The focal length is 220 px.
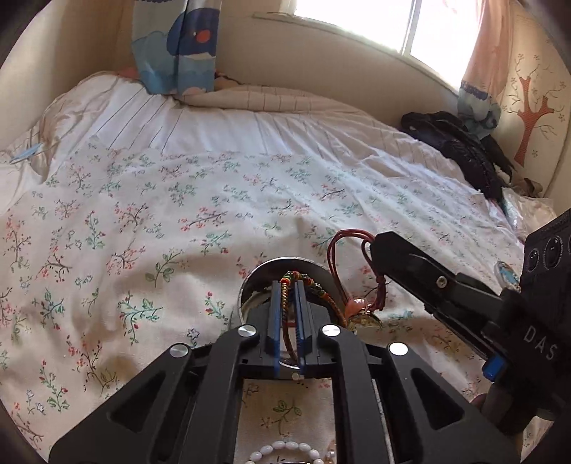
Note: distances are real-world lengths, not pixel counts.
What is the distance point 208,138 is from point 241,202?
282 millimetres

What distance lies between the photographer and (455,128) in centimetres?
65.9

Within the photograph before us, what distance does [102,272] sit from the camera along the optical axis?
17.7 cm

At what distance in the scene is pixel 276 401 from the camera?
5.36 inches

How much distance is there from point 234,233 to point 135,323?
138mm

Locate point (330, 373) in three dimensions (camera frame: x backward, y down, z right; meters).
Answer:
(-0.064, 0.049, 0.016)

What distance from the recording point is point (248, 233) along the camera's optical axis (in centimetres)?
23.6

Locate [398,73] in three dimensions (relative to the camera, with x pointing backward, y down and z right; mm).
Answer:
(-769, -790, 570)

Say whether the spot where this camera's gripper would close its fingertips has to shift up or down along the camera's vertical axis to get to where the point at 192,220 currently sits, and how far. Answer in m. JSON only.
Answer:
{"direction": "up", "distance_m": 0.049}

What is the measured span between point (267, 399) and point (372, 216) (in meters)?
0.280

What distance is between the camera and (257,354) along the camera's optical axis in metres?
0.068

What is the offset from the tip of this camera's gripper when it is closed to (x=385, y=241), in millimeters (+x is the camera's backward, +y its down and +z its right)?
(31, -31, 50)

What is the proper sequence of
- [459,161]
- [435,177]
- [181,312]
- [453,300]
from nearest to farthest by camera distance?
[453,300]
[181,312]
[435,177]
[459,161]

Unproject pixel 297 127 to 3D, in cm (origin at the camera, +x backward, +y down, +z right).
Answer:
(-58.4, -30.1, 3.9)

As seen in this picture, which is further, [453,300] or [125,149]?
[125,149]

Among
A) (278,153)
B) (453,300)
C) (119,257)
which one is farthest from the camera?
(278,153)

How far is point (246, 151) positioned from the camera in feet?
1.481

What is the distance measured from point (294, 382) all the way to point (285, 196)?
0.251 meters

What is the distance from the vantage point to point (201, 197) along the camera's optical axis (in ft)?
0.966

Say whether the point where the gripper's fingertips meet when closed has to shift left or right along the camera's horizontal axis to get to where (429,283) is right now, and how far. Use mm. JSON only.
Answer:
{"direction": "right", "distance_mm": 64}

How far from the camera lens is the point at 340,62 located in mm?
739

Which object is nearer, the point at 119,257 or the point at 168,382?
the point at 168,382

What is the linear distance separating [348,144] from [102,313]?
0.644 metres

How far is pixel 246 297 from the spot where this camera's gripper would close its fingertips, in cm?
5.1

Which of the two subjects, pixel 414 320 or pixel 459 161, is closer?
pixel 414 320

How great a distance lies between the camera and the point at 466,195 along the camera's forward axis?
54.0cm

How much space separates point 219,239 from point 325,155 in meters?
0.397
